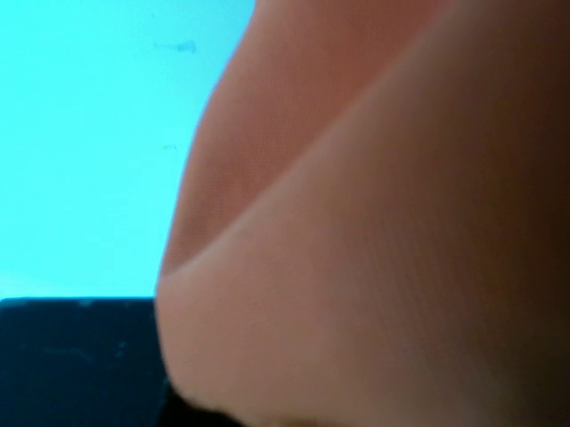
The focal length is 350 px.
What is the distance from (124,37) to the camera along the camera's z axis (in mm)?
182

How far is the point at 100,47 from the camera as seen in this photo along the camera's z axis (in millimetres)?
184

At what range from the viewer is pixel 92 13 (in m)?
0.172

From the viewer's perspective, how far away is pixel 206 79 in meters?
0.200

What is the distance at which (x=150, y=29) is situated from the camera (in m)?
0.180

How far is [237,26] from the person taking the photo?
18.0 cm
